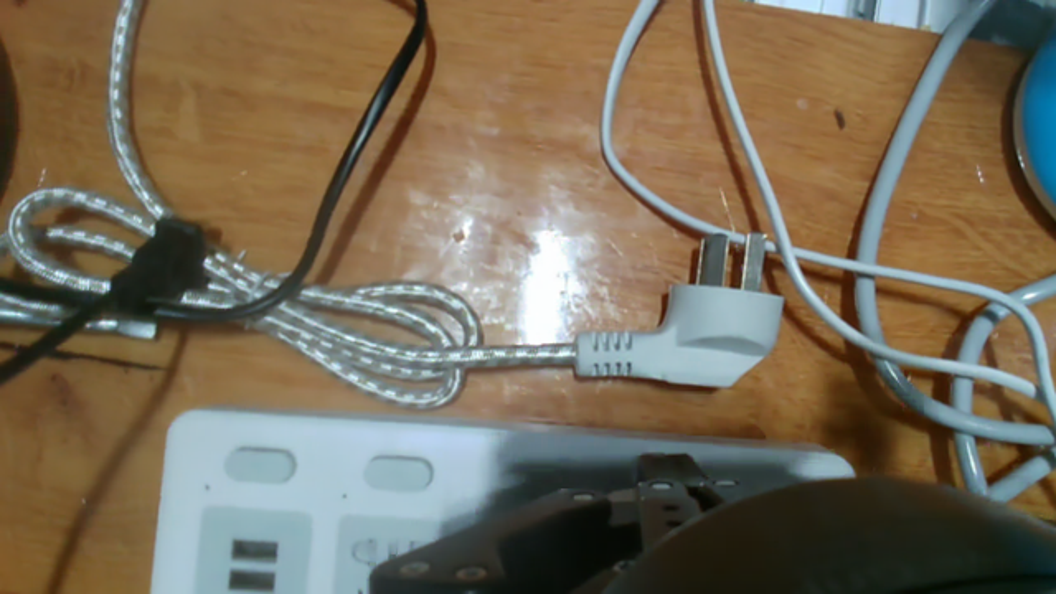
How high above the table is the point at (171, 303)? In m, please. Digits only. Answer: 0.027
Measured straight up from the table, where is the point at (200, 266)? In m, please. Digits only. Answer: 0.019
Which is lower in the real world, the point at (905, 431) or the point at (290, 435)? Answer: point at (905, 431)
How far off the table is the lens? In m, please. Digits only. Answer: 0.265
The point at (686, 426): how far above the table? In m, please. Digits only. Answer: 0.000
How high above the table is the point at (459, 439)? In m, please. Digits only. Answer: 0.028
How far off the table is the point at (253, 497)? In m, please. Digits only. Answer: 0.031
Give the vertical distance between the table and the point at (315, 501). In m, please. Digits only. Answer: 0.031
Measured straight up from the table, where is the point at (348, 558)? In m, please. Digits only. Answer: 0.031
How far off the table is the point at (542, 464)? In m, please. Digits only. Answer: 0.029
